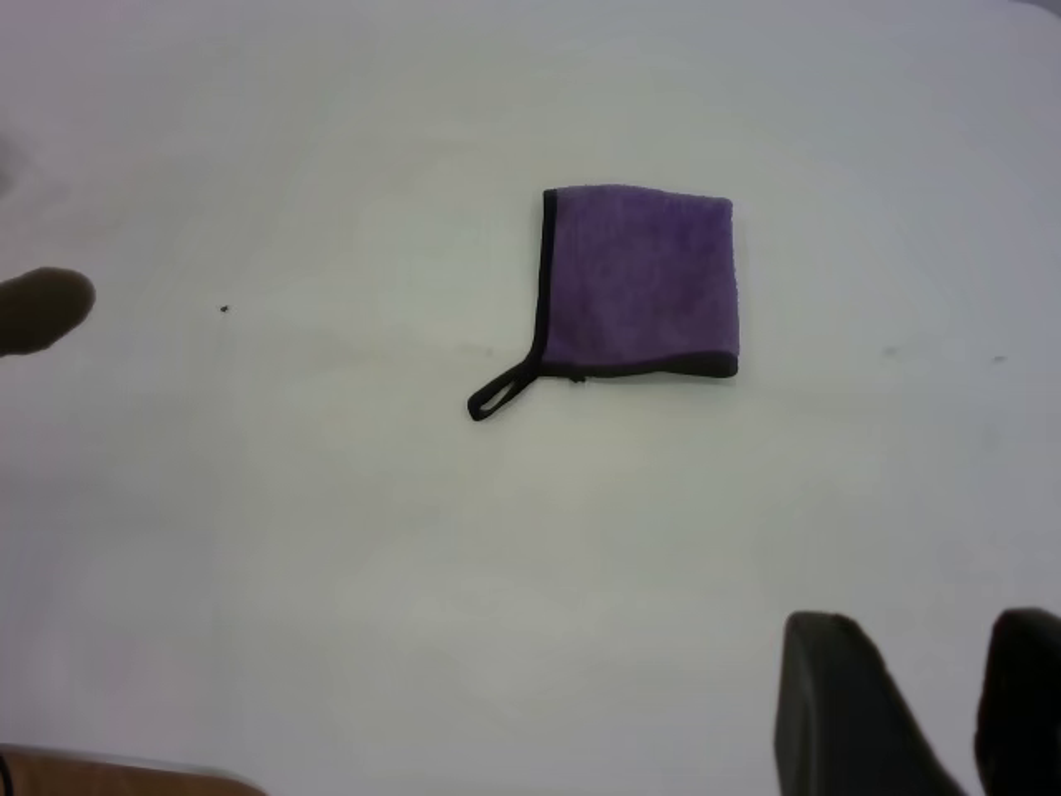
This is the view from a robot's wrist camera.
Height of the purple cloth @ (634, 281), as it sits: 2.1 cm
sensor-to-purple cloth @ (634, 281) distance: 56.5 cm
